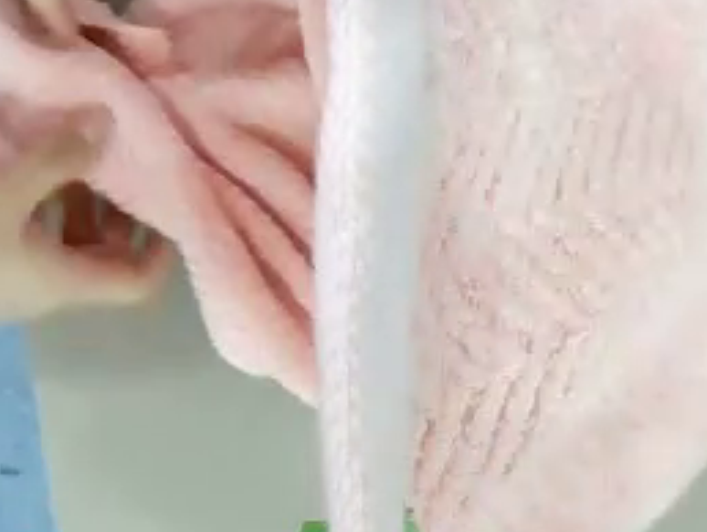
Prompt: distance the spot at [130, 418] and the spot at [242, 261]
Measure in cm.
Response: 15.9 cm.

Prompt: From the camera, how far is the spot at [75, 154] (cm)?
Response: 45.4 cm.

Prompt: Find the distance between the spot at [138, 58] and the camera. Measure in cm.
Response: 47.9 cm.

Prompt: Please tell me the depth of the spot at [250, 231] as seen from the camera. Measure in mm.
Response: 475 mm.

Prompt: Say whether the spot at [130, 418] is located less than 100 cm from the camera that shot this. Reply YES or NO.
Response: YES.

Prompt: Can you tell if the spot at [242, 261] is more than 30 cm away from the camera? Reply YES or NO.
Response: YES.

